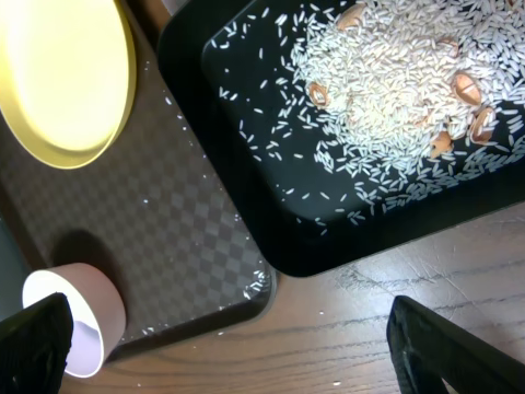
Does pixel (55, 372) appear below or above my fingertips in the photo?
below
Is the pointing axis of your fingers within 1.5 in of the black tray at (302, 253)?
no
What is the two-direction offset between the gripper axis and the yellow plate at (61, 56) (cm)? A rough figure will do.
15 to the left, 5 up
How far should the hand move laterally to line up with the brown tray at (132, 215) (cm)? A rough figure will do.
9 to the left
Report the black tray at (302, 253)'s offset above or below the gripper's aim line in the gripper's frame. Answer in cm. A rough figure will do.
7 down
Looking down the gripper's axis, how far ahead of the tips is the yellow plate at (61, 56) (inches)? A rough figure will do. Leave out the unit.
11
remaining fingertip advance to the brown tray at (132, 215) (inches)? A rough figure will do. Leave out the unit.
9
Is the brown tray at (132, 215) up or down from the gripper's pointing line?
down
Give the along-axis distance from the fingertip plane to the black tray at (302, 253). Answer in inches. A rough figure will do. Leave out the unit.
5
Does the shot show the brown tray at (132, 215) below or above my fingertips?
above
